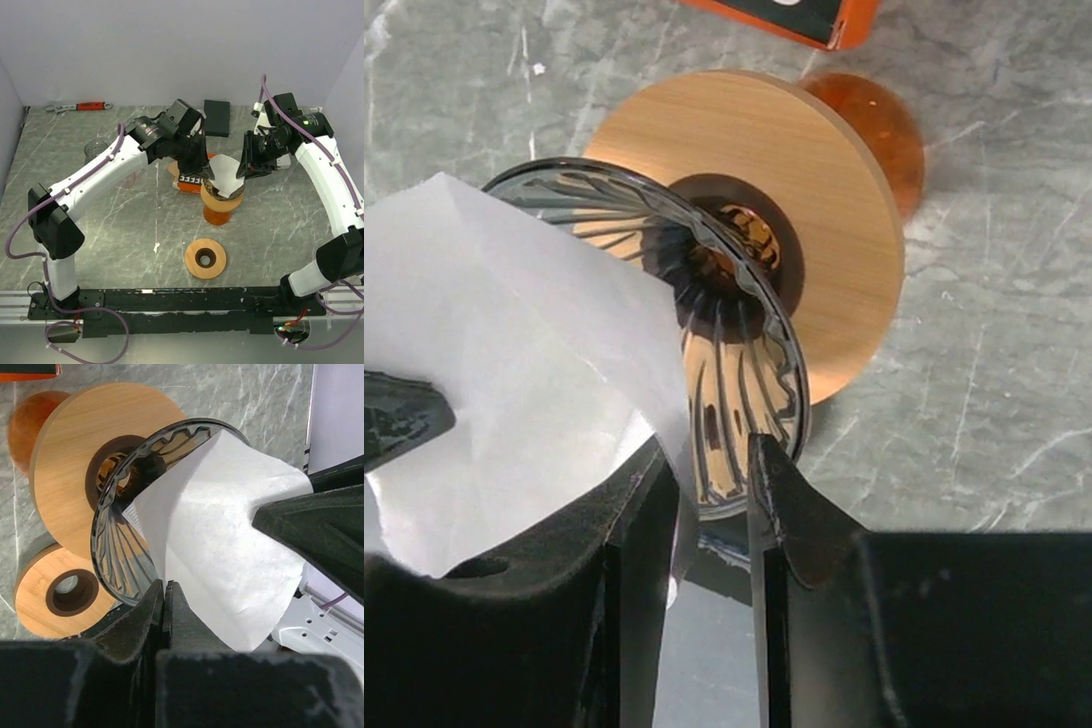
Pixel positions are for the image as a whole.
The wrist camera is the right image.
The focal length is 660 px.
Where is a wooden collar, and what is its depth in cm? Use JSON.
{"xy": [835, 198], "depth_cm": 19.8}
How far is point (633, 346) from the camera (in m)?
0.147
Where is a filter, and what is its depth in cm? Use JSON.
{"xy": [493, 349], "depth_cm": 15.8}
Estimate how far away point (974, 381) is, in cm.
36.0
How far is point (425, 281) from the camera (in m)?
0.149
